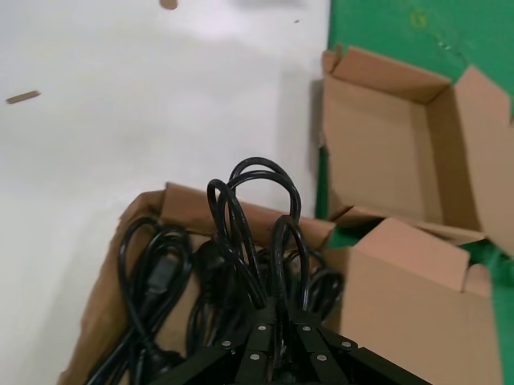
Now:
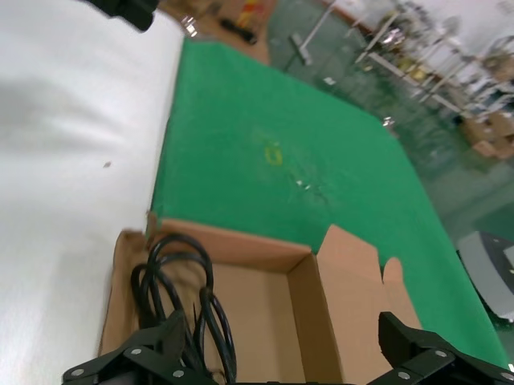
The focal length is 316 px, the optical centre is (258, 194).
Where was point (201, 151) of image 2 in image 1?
[360, 13]
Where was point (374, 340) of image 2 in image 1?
[495, 154]
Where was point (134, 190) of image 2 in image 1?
[316, 38]
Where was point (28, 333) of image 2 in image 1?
[273, 106]
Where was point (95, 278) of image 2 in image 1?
[301, 86]
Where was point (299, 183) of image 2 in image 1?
[440, 44]
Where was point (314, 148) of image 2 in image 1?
[457, 15]
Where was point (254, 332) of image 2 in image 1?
[400, 134]
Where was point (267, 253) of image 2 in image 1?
[415, 80]
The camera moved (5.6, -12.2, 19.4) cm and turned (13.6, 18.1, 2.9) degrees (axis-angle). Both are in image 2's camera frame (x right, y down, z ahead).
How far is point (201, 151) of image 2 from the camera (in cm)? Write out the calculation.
In image 1: (360, 13)
Lens distortion: small
With the camera's turn undone = (360, 13) rotated by (-13.6, -18.1, -2.9) degrees = (246, 106)
Shift in x = 246 - 201 = 45 px
Pixels from centre = 246 - 258 = -12 px
Depth = (focal length * move right - pixels from centre * move ahead) / shift = (316 * 5.6 - (-12) * 19.4) / 45 = (1769.6 - (-232.8)) / 45 = 2002.4 / 45 = 44.5 cm
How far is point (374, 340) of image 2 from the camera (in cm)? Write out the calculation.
In image 1: (495, 154)
Lens distortion: small
With the camera's turn undone = (495, 154) rotated by (-13.6, -18.1, -2.9) degrees = (364, 222)
Shift in y = 222 - 340 = -118 px
Pixels from centre = 222 - 194 = 28 px
Depth = (focal length * move down - pixels from centre * move ahead) / shift = (316 * (-12.2) - 28 * 19.4) / (-118) = (-3855.2 - 543.2) / (-118) = -4398.4 / (-118) = 37.3 cm
